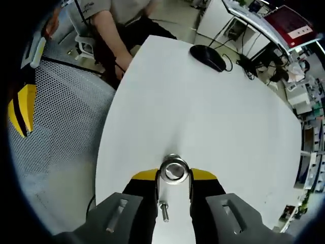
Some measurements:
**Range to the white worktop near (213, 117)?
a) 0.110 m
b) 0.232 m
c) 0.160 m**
b

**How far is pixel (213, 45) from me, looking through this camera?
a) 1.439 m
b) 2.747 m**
a

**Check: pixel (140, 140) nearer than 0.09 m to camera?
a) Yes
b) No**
b

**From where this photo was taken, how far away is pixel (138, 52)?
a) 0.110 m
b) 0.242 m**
b

